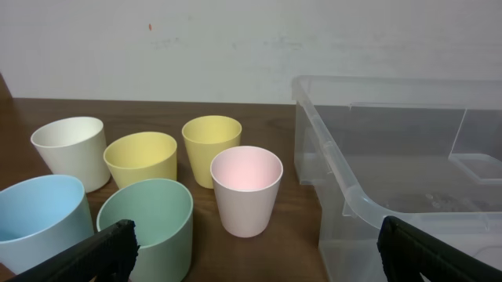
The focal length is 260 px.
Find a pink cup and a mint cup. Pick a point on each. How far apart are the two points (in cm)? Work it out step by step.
Pink cup: at (246, 165), depth ≈ 30.4 cm
Mint cup: at (154, 203), depth ≈ 25.3 cm
Gap across the image ≈ 9.7 cm
Depth gap = 30.4 − 25.3 = 5.1 cm
Total distance = √(gap across the image² + depth gap²) = √(9.7² + 5.1²) = 11.0 cm
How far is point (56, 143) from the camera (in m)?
0.338
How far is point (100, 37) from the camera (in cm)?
52.3
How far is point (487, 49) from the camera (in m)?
0.533
